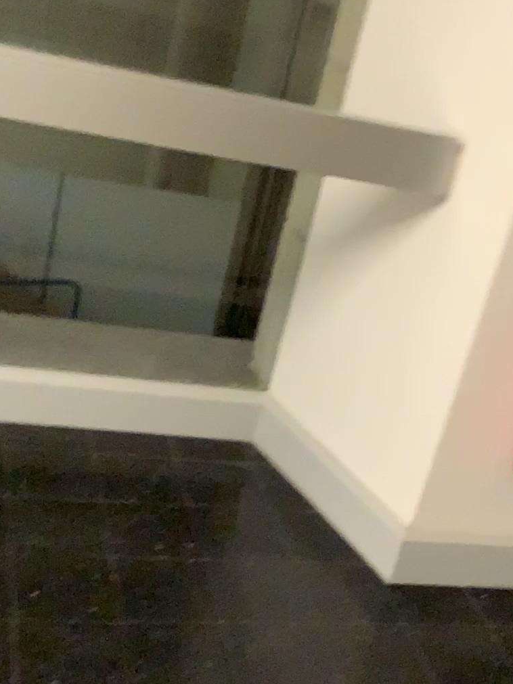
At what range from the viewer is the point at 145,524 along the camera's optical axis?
2.38 m

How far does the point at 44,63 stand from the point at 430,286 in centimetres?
90

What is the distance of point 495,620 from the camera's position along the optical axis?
233cm

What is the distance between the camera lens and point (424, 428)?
2298mm

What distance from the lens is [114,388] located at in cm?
271

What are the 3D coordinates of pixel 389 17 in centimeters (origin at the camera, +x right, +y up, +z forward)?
(29, 71, 234)

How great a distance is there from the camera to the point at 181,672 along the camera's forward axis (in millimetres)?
1975

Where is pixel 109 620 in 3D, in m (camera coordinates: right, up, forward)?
(-0.28, -0.53, 2.06)

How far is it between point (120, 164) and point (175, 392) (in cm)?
60

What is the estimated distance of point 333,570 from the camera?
239 cm

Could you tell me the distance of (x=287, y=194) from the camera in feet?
8.70

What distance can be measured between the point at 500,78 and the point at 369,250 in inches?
20.5

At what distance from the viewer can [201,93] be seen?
6.64 ft

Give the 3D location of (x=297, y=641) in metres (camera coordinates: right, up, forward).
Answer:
(0.08, -0.59, 2.12)

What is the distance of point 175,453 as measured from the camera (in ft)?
8.76
